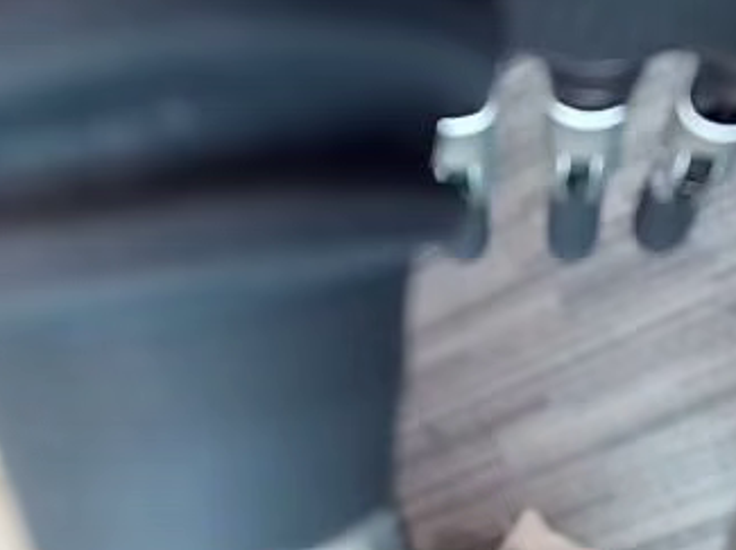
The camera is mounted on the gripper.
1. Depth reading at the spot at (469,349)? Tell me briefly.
Maybe 656 mm.
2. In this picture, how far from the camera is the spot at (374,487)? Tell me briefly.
Roughly 65 mm from the viewpoint.
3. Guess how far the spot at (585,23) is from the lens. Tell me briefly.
75 mm from the camera.
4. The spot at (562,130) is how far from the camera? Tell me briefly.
It's about 133 mm away.
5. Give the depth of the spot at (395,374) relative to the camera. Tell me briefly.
About 64 mm from the camera.
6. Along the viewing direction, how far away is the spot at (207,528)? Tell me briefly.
The camera is 60 mm from the spot at (207,528).
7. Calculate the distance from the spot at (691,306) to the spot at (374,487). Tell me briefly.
It comes to 581 mm.
